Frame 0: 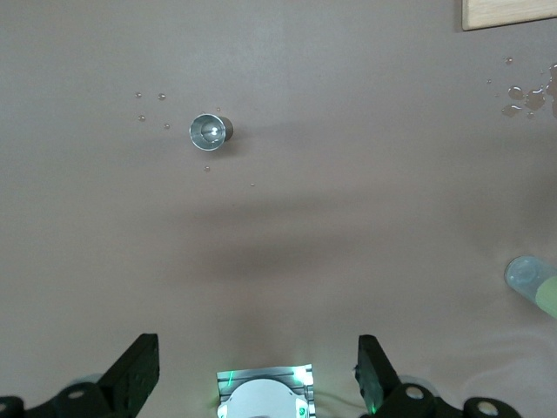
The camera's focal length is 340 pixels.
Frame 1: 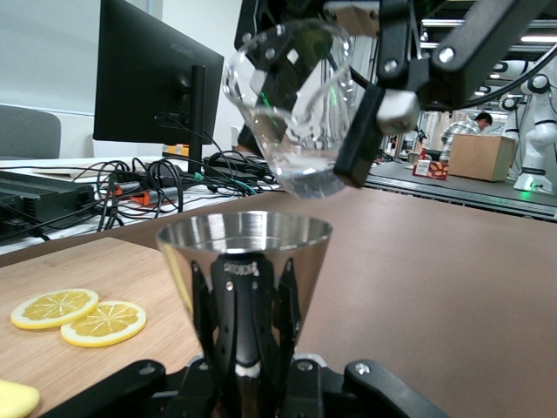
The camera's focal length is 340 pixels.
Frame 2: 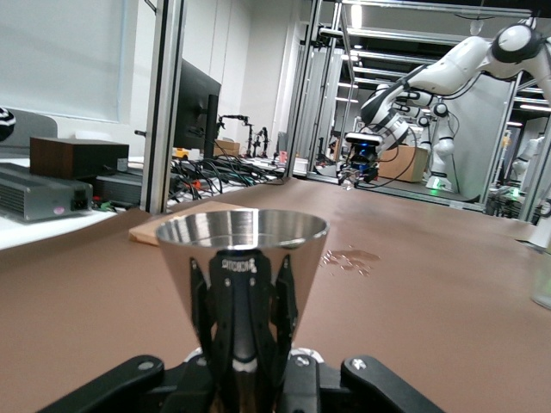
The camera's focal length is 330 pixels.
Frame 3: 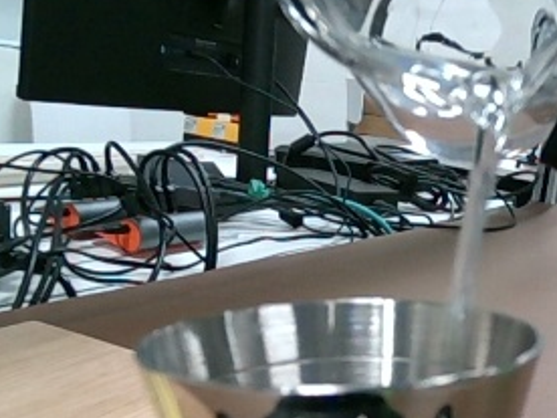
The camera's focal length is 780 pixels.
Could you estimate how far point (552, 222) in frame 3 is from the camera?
Point (552, 222) in frame 3 is at a depth of 113.0 cm.
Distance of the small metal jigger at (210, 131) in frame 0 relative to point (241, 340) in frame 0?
Measured point to point, point (241, 340) in frame 0 and the small metal jigger at (210, 131) in frame 0 are 42.1 cm apart.
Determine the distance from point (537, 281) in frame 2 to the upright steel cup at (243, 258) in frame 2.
The distance from point (537, 281) in frame 2 to the upright steel cup at (243, 258) in frame 2 is 63.6 cm.
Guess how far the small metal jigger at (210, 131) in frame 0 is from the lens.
The picture puts the small metal jigger at (210, 131) in frame 0 at a depth of 44.8 cm.
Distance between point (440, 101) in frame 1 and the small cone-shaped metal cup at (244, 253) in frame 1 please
The distance from point (440, 101) in frame 1 to the small cone-shaped metal cup at (244, 253) in frame 1 is 14.3 cm.
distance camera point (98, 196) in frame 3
The camera depth at point (98, 196) in frame 3 is 79.9 cm.
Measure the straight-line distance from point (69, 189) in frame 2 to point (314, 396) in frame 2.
In the real scene, point (69, 189) in frame 2 and point (314, 396) in frame 2 are separated by 63.0 cm, point to point.
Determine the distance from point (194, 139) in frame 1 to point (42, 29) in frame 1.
The actual distance between point (194, 139) in frame 1 and point (42, 29) in frame 1 is close to 170.8 cm.
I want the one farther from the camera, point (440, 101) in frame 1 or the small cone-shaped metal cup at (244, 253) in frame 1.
For point (440, 101) in frame 1 versus the small cone-shaped metal cup at (244, 253) in frame 1, the deeper object is point (440, 101) in frame 1.
